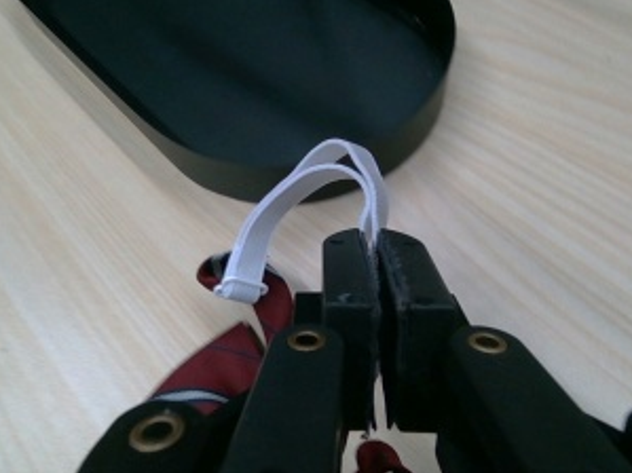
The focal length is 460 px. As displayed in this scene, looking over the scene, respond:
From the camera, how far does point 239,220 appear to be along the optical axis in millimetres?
200

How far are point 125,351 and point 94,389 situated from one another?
0.017 metres

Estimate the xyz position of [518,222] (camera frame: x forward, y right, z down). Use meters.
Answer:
(0.189, 0.084, -0.006)

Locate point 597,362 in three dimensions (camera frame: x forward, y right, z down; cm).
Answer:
(16.1, 10.0, 4.5)

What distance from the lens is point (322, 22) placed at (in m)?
0.251

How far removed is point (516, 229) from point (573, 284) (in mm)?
30

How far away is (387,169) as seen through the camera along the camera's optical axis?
20.2cm

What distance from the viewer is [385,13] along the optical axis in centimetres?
25.2

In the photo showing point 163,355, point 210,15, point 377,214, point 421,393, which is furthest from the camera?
point 210,15

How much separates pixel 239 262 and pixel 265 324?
29mm

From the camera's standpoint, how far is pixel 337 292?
7.9 cm

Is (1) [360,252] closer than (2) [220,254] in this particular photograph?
Yes

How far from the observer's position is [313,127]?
0.713 feet

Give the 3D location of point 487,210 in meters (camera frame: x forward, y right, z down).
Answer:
(0.193, 0.072, -0.011)

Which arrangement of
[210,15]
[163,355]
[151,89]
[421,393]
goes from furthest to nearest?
[210,15]
[151,89]
[163,355]
[421,393]

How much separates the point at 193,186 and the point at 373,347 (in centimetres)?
15.5

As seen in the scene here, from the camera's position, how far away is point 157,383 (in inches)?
6.71

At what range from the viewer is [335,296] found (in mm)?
77

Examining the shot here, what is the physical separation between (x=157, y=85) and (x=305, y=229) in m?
0.118

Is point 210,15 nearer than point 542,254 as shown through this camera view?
No

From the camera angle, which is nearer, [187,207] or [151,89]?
[187,207]

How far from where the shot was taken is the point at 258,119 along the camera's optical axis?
0.223 m

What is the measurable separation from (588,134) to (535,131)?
24mm
